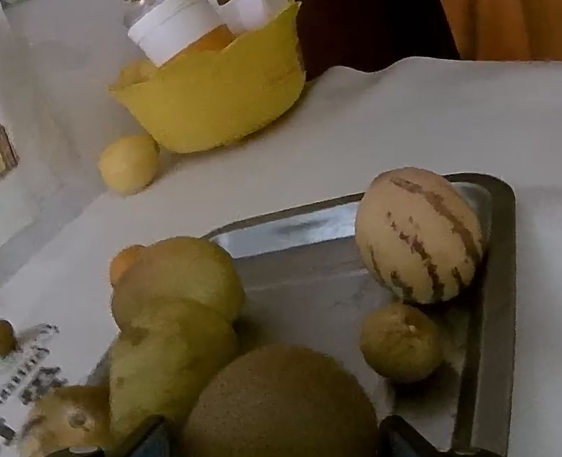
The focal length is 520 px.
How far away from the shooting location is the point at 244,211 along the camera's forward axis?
1.251 ft

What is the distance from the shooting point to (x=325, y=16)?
62.6cm

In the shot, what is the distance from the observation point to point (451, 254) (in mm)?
192

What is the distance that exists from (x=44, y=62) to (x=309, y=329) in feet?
1.409

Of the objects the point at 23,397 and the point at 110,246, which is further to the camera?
the point at 110,246

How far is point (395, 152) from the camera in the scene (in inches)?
14.42

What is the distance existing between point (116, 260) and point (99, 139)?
26.8cm

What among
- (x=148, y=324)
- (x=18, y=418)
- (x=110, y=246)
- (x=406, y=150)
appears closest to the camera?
(x=148, y=324)

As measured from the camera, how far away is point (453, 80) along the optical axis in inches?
17.28

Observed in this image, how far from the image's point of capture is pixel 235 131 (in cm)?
48.8

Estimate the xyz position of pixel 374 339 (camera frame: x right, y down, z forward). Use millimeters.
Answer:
(33, 39, 182)

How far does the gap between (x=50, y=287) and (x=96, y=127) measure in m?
0.209

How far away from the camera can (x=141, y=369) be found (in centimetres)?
18.7

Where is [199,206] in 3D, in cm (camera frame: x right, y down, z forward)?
(-6.5, -1.8, 42.4)

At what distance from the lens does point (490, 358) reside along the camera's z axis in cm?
16.1

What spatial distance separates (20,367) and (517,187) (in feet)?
1.104

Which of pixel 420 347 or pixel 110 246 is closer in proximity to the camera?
pixel 420 347

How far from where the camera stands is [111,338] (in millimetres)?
312

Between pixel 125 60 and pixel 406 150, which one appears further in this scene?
pixel 125 60

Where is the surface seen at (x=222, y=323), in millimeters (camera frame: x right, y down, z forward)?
(-24, 39, 218)

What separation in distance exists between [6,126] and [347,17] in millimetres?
440

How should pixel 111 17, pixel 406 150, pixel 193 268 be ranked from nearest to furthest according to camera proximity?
pixel 193 268
pixel 406 150
pixel 111 17
